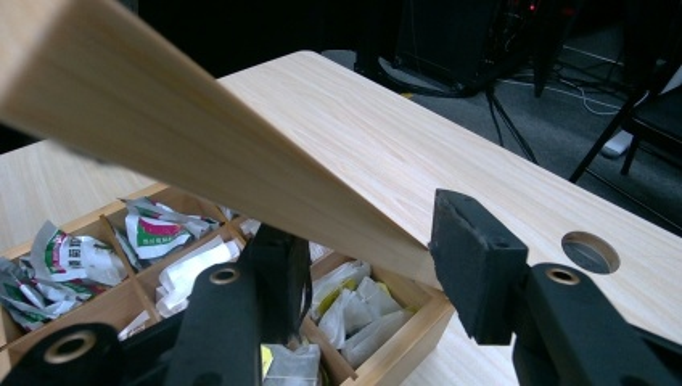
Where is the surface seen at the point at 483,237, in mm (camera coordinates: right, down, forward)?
(30, 9, 72)

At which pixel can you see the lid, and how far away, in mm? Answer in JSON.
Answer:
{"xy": [200, 153], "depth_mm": 47}

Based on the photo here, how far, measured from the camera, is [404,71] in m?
1.805

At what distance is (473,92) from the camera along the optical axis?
172.9 cm

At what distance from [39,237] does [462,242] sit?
27.6cm

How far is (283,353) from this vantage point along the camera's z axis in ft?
0.670

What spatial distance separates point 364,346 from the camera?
0.679 feet

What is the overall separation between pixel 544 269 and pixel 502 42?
198.5cm

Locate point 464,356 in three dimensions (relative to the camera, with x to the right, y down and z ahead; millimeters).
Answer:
(94, 125, 265)

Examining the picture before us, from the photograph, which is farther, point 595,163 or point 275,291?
point 595,163

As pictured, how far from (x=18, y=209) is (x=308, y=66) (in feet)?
1.444

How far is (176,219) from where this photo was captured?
262 mm

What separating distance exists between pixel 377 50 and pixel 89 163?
4.888 feet

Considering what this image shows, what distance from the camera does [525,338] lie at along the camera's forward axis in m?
0.067

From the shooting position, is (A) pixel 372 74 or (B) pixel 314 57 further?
(A) pixel 372 74

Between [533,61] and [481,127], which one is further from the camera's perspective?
[533,61]

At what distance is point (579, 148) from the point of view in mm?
1460

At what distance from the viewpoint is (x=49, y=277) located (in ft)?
0.728
